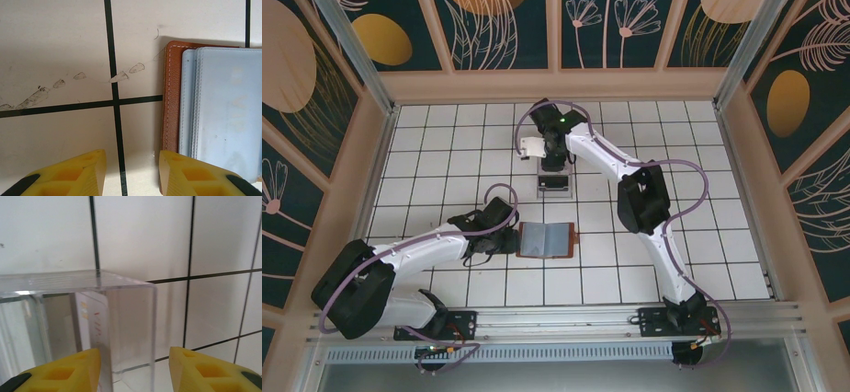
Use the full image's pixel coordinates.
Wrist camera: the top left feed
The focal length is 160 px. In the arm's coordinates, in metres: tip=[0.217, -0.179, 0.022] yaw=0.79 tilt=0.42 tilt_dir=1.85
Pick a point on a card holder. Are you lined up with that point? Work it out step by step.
Card holder: at (170, 94)
Spot straight below the gripper: (127, 147)
Gap right in the picture ≈ 0.027 m
Gap up in the picture ≈ 0.037 m
Picture right, in the arm's axes = (cos(yaw), sin(yaw)) = (cos(0.79), sin(0.79)) = (0.704, 0.710)
Picture up, in the arm's axes = (-sin(yaw), cos(yaw)) = (-0.710, 0.704)
Move = gap right × picture right + gap up × picture up = 0.027 × (0.704, 0.710) + 0.037 × (-0.710, 0.704) = (-0.007, 0.045) m
New position = tip + move = (0.217, -0.179) + (-0.007, 0.045) = (0.210, -0.134) m
Length of the move = √((-0.007)² + 0.045²) = 0.046 m
Lined up (within 0.02 m)? 0.046 ≥ 0.02, so no
